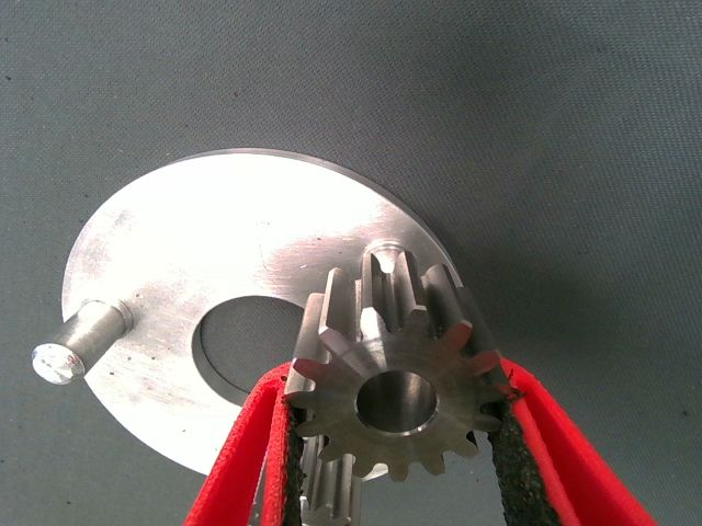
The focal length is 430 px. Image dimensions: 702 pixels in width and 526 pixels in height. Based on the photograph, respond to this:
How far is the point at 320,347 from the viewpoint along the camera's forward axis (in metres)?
0.077

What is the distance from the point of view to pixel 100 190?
0.131m

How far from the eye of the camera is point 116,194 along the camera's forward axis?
125 millimetres

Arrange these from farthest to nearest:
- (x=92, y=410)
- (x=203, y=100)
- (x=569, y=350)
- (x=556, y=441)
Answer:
(x=92, y=410), (x=569, y=350), (x=203, y=100), (x=556, y=441)

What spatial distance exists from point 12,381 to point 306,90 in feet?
0.529

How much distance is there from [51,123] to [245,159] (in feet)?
0.199

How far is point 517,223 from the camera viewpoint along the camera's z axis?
5.09 inches

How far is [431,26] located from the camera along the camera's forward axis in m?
0.109

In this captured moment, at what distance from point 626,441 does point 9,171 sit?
0.783 feet

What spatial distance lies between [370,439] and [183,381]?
9.8 centimetres

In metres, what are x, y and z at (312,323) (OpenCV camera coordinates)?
(-0.008, 0.010, 0.082)

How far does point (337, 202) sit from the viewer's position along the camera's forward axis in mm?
123

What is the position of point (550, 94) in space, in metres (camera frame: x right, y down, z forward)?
(0.054, -0.048, 0.114)

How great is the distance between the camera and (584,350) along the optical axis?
0.148 meters

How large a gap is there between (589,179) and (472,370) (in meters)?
0.081

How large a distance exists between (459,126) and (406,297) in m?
0.064

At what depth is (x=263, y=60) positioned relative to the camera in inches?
4.49

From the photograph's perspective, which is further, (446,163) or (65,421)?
(65,421)

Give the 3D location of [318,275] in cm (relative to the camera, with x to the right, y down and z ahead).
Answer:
(-1.1, 0.1, 13.2)

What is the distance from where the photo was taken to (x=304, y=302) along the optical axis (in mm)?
136

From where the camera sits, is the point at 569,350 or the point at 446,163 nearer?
the point at 446,163

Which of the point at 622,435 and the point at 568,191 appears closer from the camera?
the point at 568,191

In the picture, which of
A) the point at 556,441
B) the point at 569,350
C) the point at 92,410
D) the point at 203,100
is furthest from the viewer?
the point at 92,410
